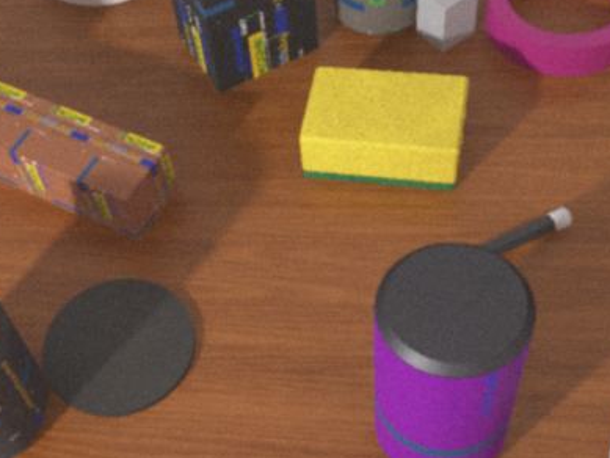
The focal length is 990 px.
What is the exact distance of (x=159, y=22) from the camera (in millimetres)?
706

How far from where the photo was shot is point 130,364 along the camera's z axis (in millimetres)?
542

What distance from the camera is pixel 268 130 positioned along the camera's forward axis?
0.64 metres

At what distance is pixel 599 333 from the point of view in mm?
541

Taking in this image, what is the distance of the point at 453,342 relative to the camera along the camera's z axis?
1.327 ft
